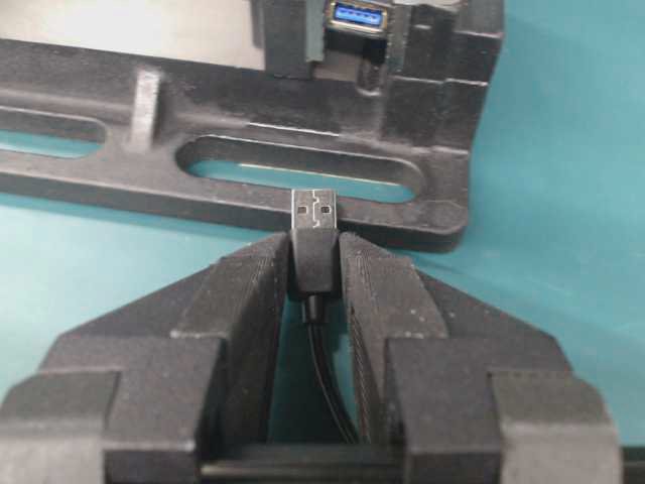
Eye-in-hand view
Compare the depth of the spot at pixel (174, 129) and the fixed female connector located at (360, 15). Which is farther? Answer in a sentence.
Comparing the fixed female connector located at (360, 15) and the spot at pixel (174, 129), the more distant object is the spot at pixel (174, 129).
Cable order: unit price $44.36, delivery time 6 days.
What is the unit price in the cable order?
$44.36
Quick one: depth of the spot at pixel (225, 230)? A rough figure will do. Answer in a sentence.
Looking through the camera, the spot at pixel (225, 230) is about 0.19 m away.
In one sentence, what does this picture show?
A gripper is holding a USB plug in front of a black slotted fixture that has a USB port on it.
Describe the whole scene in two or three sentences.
Two dark gripper fingers hold a USB plug with a black cable above a teal surface. Ahead of them is a black fixture with long rounded slots, and a USB port with a blue insert is mounted near its top. A pale, shiny surface shows at the upper left.
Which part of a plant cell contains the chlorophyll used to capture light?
The chloroplast contains the chlorophyll.
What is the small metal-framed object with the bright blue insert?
It is a USB port.
